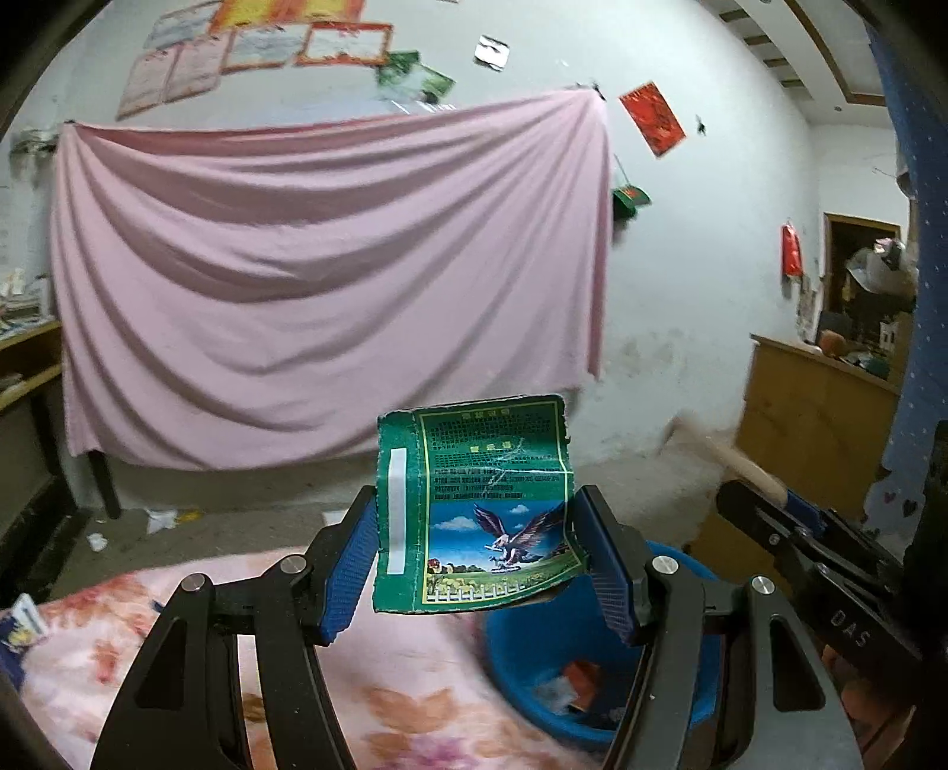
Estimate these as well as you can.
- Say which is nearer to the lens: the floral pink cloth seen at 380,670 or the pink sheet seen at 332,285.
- The floral pink cloth is the nearer one.
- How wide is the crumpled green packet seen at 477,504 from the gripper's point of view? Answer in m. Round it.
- My estimate is 0.06 m.
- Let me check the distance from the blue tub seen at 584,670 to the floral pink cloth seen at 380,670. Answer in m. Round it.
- About 0.37 m apart.
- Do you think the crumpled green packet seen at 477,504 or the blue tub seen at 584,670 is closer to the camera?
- Going with the crumpled green packet.
